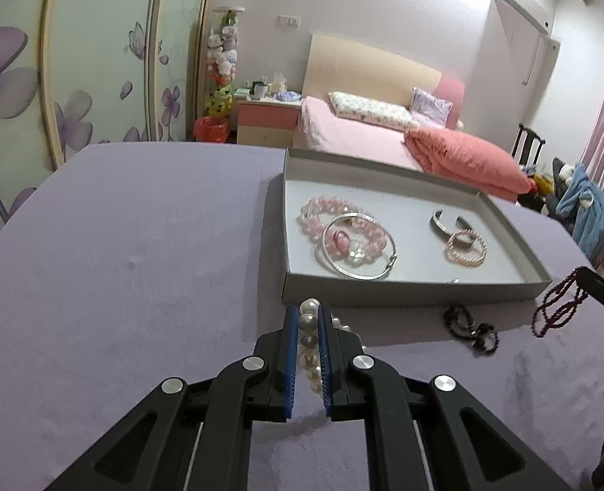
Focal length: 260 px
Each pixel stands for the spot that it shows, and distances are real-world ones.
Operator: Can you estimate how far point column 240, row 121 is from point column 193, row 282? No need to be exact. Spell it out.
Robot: Six feet.
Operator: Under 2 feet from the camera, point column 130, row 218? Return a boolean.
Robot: True
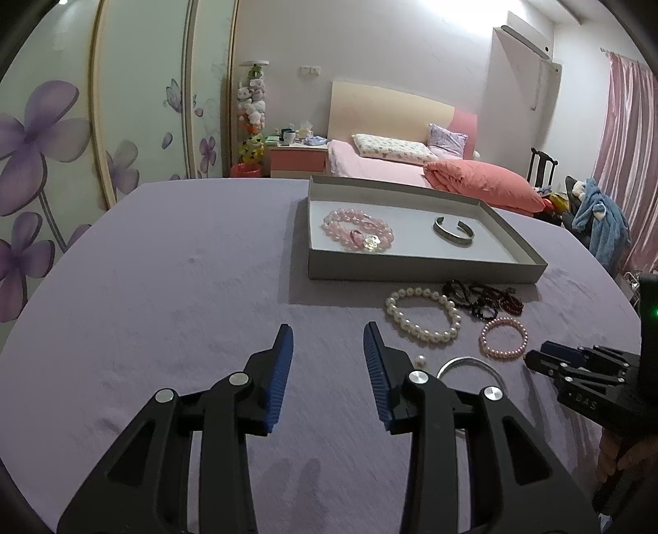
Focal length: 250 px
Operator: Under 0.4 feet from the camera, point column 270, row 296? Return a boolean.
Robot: False
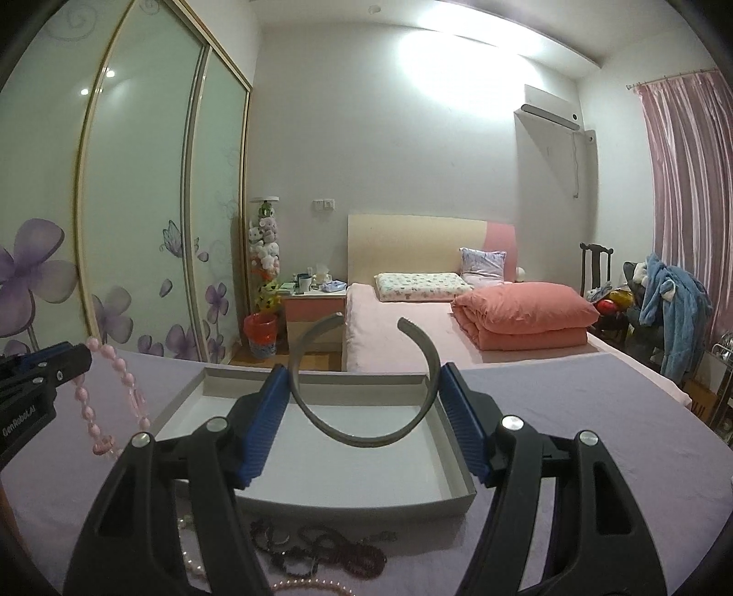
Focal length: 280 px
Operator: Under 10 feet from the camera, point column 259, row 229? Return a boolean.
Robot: True
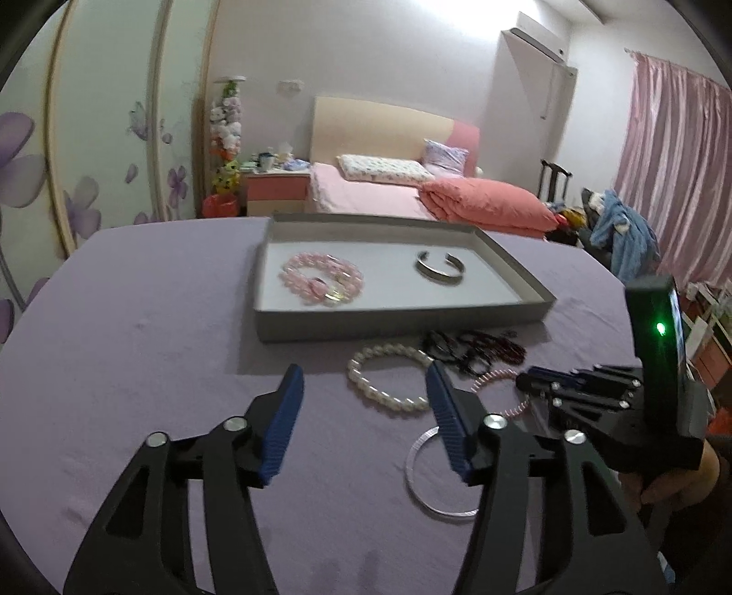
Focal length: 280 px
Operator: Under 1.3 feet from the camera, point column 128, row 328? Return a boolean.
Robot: True
